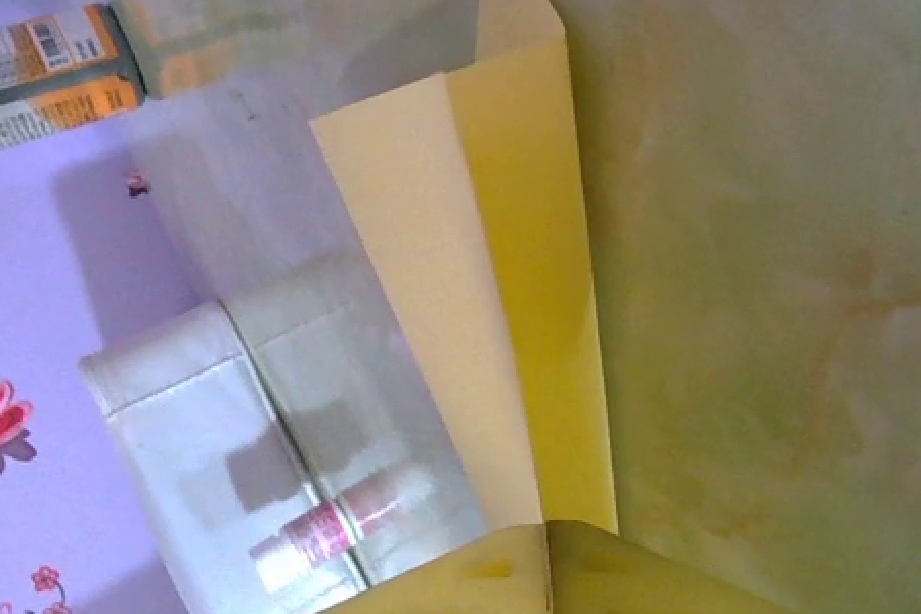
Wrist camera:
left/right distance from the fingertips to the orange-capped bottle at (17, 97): The left/right displacement of the orange-capped bottle at (17, 97) relative to the tool tip is 9 in left.
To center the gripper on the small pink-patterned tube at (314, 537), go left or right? Relative to my fingers, the small pink-patterned tube at (314, 537) is on my left.
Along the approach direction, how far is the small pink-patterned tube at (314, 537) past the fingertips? Along the gripper's pointing direction, the small pink-patterned tube at (314, 537) lies ahead of the fingertips by 10 in.
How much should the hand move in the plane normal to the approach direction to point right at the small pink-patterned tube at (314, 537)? The sideways and vertical offset from the gripper's axis to the small pink-patterned tube at (314, 537) is 5 in left and 10 in down.
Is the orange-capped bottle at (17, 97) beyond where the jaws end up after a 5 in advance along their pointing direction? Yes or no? Yes
